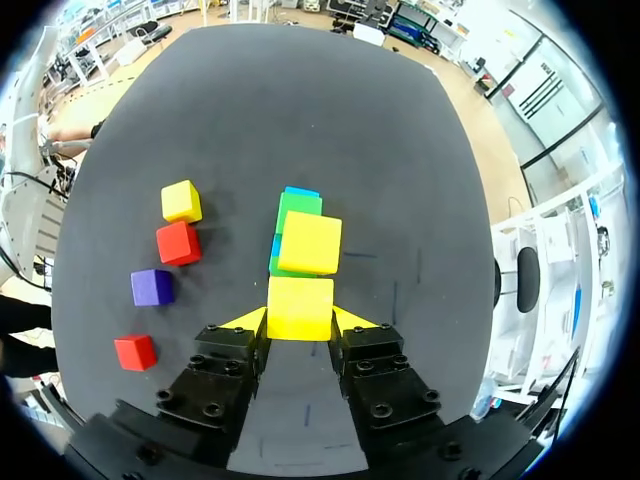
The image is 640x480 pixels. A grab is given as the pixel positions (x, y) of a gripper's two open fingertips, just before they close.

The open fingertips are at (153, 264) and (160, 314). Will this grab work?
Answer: Yes

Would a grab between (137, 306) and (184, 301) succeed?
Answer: Yes

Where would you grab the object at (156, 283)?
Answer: [[139, 269], [178, 310]]

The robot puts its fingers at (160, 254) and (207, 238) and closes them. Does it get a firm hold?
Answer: Yes

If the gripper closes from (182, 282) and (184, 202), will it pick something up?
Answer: No

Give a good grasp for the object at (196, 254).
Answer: [[150, 244], [221, 251]]

